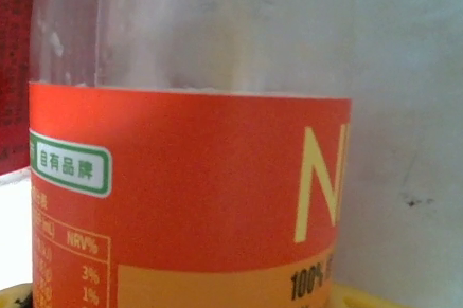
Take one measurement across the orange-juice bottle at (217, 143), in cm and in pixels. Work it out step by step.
True size: about 5.1 cm
Opposite edges: (31, 143), (346, 143)
Apparent size = 346 - 31 = 315 px
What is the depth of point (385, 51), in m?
0.090
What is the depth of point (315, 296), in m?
0.068
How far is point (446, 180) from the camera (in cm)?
8.9
